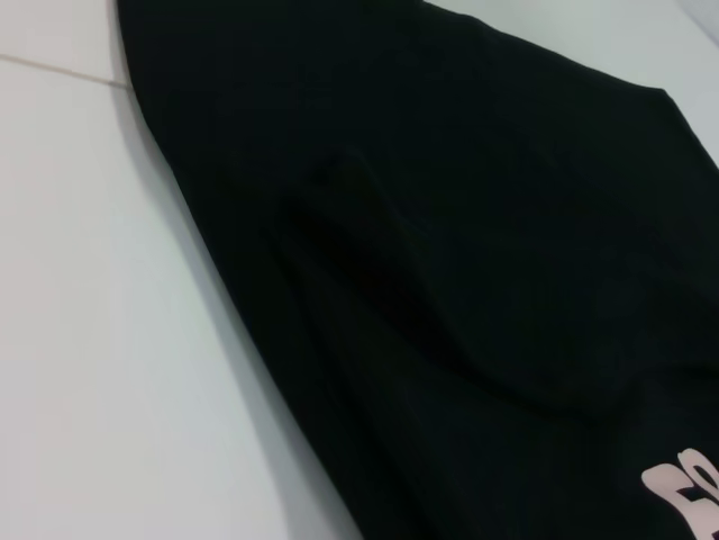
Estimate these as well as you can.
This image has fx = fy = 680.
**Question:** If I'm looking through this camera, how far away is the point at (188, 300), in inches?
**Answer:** Looks like 9.2in.

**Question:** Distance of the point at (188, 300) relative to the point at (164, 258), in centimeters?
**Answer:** Approximately 1.9cm.

